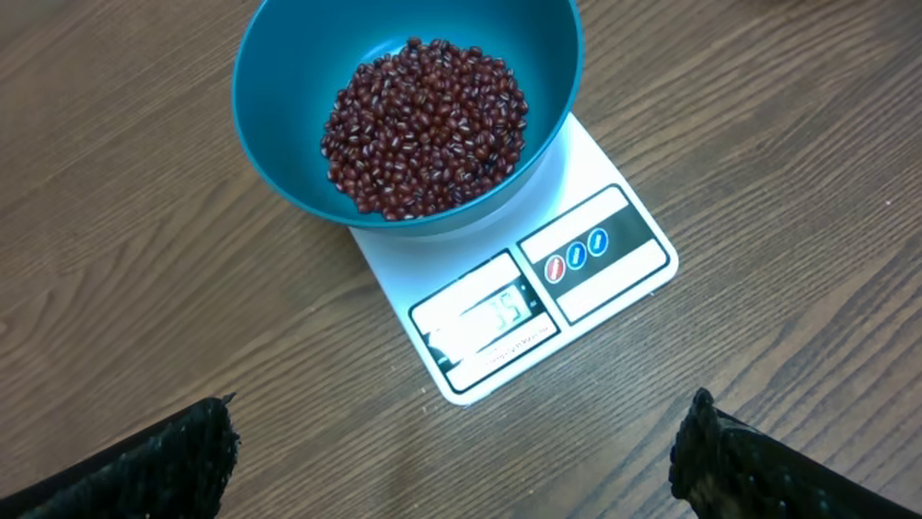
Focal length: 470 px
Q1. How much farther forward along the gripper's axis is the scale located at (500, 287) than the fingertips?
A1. approximately 16.0cm

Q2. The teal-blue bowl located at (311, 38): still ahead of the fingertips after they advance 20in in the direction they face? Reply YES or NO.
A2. NO

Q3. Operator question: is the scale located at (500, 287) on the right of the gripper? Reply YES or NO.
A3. YES

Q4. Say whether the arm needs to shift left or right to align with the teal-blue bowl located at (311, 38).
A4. left

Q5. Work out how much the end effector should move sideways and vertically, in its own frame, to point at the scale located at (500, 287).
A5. 2.1cm right and 5.8cm down

